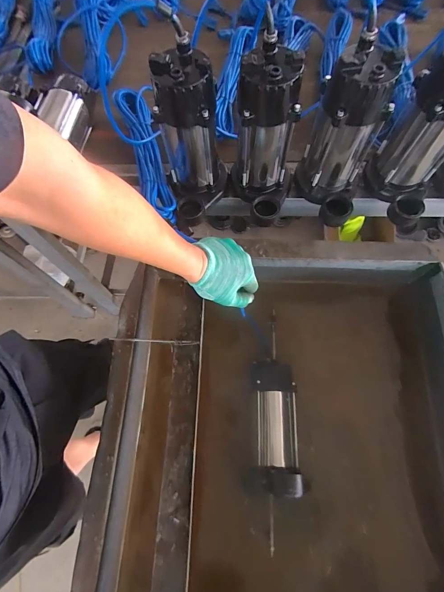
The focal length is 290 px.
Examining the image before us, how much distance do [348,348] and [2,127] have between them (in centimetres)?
63.5

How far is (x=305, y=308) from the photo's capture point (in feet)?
2.12

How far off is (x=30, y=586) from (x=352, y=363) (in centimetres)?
136.6

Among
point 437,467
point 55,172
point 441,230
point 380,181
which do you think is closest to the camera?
point 55,172

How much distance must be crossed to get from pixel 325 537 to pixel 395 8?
50.05 inches

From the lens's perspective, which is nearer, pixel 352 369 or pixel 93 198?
pixel 93 198

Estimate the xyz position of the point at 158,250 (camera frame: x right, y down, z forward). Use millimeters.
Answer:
(-78, -56, 355)

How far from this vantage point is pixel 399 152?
518mm

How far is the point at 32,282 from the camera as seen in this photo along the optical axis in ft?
3.15

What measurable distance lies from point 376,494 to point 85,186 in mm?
638

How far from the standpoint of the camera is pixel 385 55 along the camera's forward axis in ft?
1.27

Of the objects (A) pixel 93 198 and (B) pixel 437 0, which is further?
(B) pixel 437 0

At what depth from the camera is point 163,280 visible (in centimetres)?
66.4

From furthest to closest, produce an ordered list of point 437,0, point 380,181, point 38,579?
point 38,579 → point 437,0 → point 380,181

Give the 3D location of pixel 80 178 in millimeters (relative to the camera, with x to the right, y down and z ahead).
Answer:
(-119, -99, 242)

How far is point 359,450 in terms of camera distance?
21.48 inches

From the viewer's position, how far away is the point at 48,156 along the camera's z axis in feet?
0.72

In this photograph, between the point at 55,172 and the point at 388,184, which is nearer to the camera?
the point at 55,172

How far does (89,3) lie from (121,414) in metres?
1.03

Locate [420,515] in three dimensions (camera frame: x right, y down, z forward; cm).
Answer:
(33.4, 37.1, 48.8)

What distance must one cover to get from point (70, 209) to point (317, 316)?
20.97 inches

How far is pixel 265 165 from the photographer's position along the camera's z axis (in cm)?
54.8

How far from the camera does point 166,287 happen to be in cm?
66.8
